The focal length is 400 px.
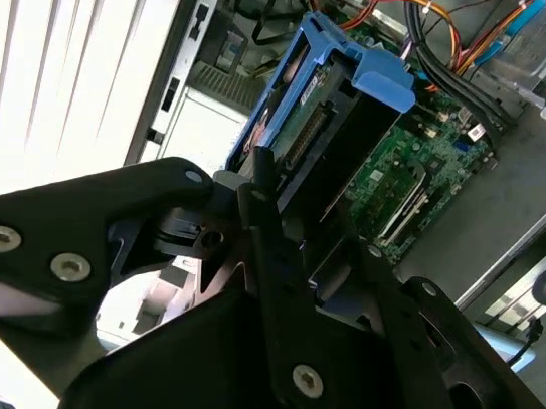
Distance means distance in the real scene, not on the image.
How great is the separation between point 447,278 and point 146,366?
1.437 ft

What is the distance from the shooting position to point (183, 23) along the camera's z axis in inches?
10.47

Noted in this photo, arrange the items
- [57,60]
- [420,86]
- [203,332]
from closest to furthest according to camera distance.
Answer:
[203,332]
[420,86]
[57,60]

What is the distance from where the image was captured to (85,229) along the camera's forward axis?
77 millimetres

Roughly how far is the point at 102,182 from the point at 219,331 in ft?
0.145

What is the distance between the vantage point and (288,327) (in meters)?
0.074

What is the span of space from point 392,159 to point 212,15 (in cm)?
28.2

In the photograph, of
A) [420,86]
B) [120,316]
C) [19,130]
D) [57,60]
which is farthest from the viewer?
[120,316]

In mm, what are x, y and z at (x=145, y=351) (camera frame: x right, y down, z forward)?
(-21, 24, 64)

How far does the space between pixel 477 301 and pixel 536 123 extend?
8.05 inches

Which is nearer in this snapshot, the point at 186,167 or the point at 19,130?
the point at 186,167

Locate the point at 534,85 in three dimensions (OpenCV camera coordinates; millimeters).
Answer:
(199, -90, 306)

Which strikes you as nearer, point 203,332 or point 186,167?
point 203,332

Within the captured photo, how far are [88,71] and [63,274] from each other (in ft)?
1.477

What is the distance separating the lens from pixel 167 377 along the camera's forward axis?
6.2cm

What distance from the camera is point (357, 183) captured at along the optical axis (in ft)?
1.612

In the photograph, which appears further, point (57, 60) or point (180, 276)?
point (180, 276)

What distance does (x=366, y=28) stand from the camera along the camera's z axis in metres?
0.403

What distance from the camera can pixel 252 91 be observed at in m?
0.371

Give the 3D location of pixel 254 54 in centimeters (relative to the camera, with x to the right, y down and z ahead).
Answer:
(-1.9, -16.0, 42.9)

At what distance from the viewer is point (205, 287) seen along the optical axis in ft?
0.359

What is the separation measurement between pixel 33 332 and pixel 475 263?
425 mm

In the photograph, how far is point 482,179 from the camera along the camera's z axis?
0.463 metres
